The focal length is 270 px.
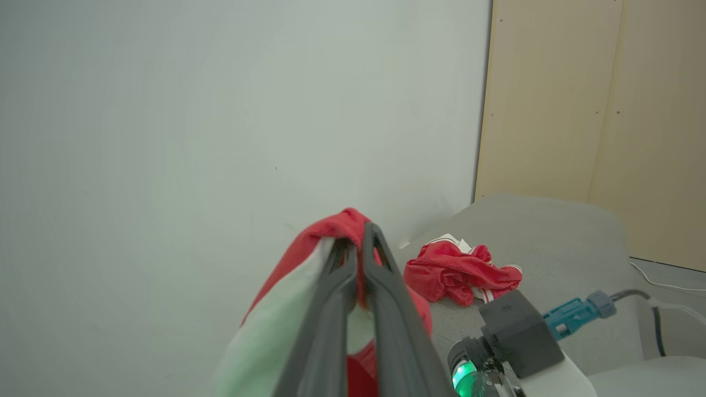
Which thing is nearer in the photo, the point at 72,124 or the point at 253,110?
the point at 72,124

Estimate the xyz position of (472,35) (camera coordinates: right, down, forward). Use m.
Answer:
(0.599, -0.890, 1.322)

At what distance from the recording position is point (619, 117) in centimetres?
114.4

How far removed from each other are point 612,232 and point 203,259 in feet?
3.724

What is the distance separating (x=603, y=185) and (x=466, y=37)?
96.9 cm

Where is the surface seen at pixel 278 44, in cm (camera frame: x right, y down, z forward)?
(-17.7, -39.1, 61.7)

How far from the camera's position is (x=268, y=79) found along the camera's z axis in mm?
619

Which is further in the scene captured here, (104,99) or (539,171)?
(539,171)

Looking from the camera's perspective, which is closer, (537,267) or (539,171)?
(537,267)

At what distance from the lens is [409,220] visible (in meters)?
1.210

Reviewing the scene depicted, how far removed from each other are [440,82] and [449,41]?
0.185 metres

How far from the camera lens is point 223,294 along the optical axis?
0.638m

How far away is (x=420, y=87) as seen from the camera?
1072 mm

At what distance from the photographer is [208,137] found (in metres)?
0.552

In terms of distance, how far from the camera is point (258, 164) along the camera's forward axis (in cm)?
64.4

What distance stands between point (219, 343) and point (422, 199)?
0.973 m

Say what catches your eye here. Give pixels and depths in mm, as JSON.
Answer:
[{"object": "beige panel", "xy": [595, 110], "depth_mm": 1187}, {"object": "grey seat", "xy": [551, 231], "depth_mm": 787}]

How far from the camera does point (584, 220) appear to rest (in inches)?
33.48
